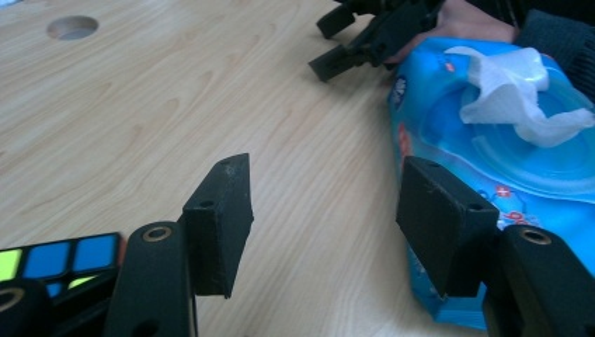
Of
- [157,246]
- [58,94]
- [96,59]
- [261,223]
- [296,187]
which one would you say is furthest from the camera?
[96,59]

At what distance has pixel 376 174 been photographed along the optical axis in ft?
0.811

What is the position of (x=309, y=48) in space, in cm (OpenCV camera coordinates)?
(1.3, -13.7, 34.6)

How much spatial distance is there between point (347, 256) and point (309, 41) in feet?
0.839

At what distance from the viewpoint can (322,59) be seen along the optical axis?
11.27 inches

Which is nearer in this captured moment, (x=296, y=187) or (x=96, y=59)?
(x=296, y=187)

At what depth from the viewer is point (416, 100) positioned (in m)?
0.221

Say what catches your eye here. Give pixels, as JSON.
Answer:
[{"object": "white wipe", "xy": [519, 90]}]

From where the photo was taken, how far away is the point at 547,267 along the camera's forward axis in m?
0.057

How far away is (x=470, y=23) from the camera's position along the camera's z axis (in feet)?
0.861

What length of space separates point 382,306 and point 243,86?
0.224m

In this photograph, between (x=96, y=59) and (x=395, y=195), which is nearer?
(x=395, y=195)

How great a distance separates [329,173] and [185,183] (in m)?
0.109

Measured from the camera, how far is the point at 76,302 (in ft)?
0.202

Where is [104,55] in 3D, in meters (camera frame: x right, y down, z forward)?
(-0.194, -0.114, 0.304)

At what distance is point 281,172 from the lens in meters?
0.240

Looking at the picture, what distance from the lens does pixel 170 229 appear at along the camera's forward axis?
7.0 centimetres

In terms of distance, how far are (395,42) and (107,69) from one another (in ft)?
0.882
